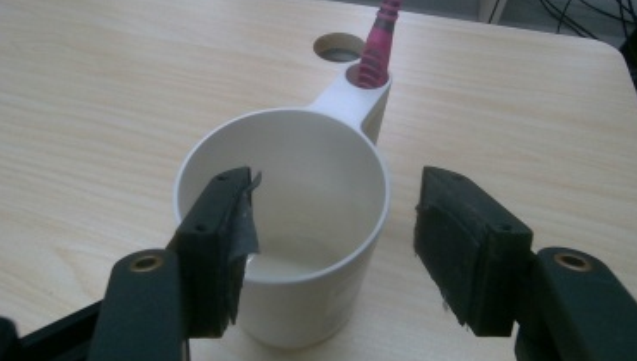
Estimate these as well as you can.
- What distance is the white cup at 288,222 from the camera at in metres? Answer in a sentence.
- It's roughly 0.211 meters from the lens.
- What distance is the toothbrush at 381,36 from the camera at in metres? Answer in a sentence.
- It's roughly 0.154 meters from the lens.
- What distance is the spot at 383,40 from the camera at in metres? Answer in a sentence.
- It's roughly 0.155 meters from the lens.
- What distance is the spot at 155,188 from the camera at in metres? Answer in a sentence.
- It's roughly 0.249 meters from the lens.
